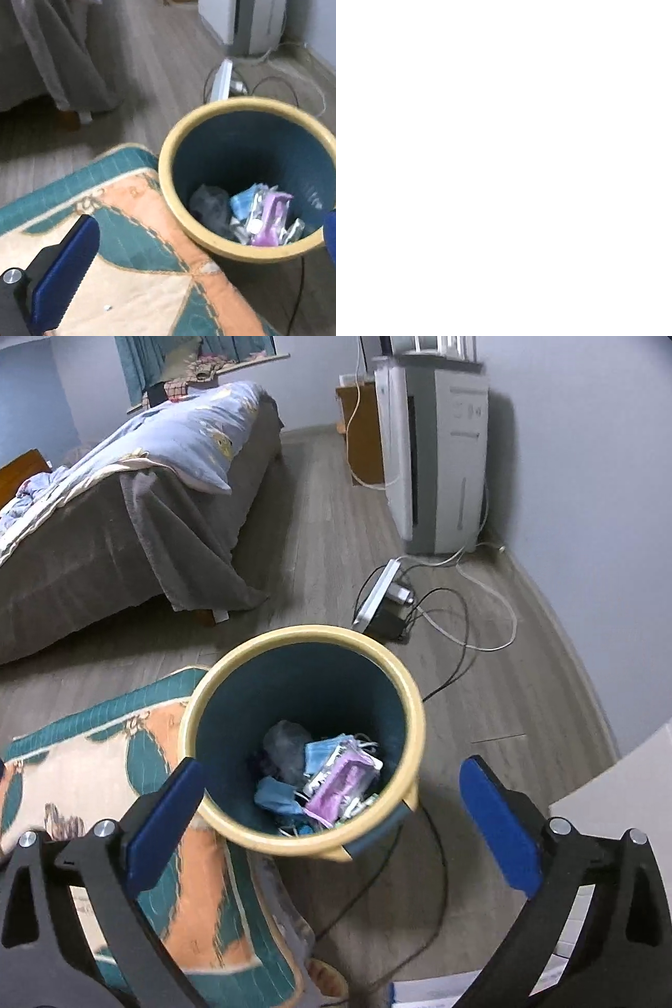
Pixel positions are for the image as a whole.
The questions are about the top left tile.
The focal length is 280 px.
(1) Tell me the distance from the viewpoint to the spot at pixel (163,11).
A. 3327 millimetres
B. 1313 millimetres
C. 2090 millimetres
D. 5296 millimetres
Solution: B
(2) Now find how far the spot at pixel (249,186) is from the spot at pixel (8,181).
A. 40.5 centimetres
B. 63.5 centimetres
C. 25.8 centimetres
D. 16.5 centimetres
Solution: B
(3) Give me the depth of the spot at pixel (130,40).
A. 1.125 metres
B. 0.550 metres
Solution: A
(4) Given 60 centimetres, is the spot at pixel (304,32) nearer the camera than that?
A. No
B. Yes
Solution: A
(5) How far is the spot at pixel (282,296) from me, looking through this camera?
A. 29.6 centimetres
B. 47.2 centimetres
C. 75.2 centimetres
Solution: B
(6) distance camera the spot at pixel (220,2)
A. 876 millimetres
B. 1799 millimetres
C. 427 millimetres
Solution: A
